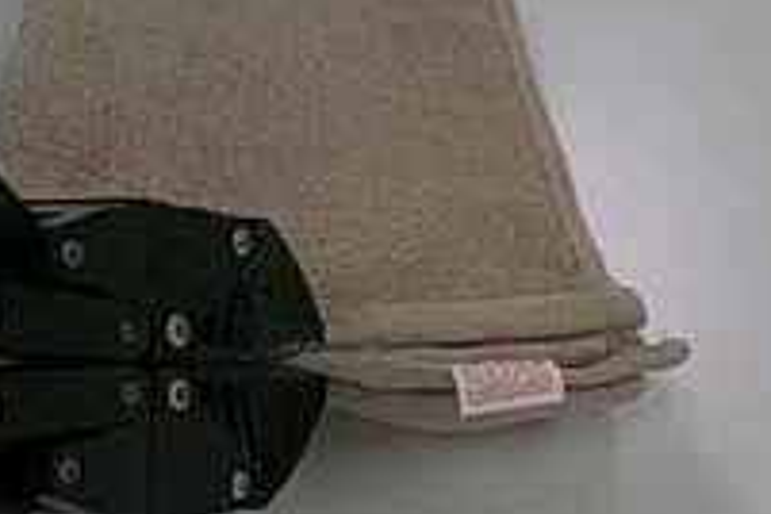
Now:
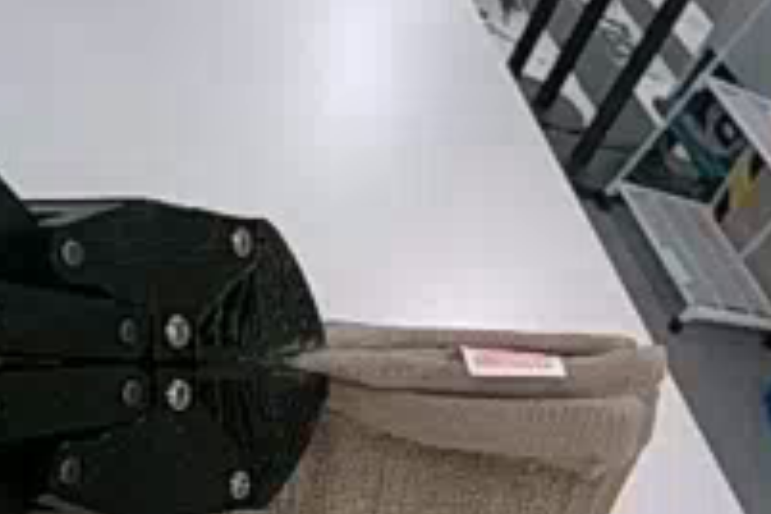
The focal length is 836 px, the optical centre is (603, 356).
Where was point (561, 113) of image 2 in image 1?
out of view
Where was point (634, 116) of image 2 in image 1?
out of view
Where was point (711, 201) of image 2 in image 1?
out of view
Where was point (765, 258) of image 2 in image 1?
out of view
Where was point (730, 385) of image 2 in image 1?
out of view
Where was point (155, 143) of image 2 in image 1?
out of view
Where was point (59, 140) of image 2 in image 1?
out of view
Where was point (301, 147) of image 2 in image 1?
out of view
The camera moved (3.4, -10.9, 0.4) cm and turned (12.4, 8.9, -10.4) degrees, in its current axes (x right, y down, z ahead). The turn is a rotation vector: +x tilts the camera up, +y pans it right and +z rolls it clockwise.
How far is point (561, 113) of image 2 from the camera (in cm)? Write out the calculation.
Same point in image 1: out of view, so can't triangulate
Depth ≈ 284.8 cm
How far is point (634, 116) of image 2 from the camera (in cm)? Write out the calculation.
Same point in image 1: out of view, so can't triangulate
Depth ≈ 310.9 cm
